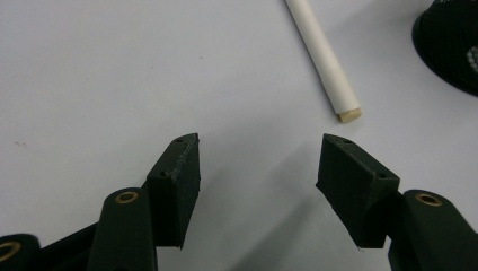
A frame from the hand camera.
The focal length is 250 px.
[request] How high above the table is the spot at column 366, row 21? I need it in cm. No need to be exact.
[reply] ~0 cm
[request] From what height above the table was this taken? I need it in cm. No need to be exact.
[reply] ~12 cm
